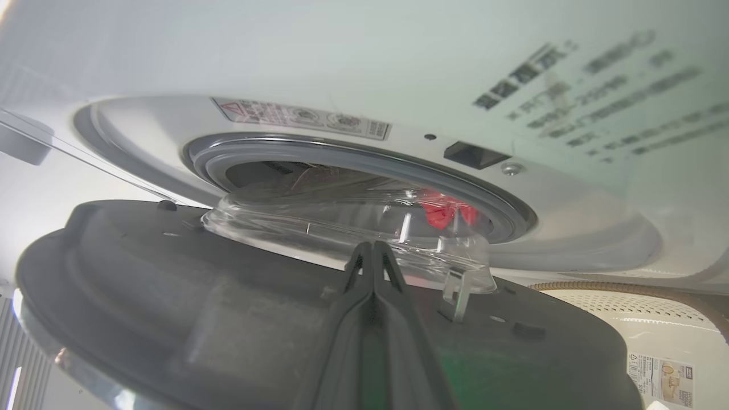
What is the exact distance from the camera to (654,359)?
36.1cm

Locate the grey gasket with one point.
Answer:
(353, 154)

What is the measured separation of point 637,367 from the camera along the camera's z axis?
1.193 feet

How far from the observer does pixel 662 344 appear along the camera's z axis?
361 mm

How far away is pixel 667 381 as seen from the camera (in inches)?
14.19
